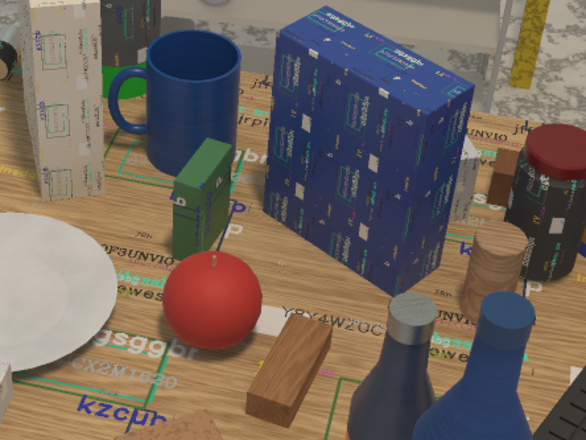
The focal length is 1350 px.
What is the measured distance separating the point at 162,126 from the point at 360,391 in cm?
45.5

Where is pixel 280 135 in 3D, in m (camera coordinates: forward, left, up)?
(1.201, 0.011, 0.075)

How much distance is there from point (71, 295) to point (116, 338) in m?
0.062

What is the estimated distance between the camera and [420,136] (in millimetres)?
1080

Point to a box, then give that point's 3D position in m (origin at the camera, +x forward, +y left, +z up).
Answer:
(363,147), at (1.132, -0.059, 0.061)

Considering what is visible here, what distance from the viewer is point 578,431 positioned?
1073mm

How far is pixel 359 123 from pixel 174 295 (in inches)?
8.23

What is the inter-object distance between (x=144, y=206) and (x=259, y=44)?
157.8 cm

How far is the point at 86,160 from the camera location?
1241 millimetres

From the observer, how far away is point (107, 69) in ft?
4.490

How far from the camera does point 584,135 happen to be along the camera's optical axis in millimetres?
1174

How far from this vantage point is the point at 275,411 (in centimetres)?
106.2

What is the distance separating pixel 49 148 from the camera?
1221 mm

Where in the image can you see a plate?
(1, 288)

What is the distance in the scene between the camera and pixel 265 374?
107.6 centimetres

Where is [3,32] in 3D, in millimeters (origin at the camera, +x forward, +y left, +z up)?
(1414, 306, 198)
